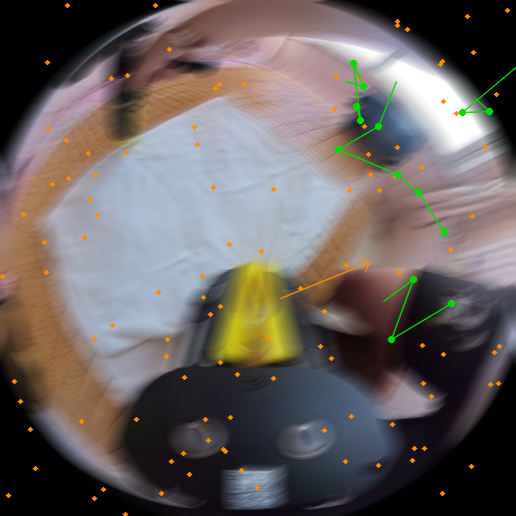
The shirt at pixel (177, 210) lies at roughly 149 millimetres from the camera.
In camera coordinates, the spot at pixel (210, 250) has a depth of 154 millimetres.
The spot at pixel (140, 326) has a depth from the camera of 117 millimetres.
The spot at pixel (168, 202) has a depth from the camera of 146 millimetres.
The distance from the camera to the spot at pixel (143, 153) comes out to 138 millimetres.
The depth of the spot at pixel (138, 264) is 128 millimetres.
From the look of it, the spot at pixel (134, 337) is 114 millimetres from the camera.
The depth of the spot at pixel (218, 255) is 156 millimetres.
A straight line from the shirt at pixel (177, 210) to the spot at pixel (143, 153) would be 117 millimetres long.
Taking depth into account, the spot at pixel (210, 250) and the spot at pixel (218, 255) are 11 millimetres apart.
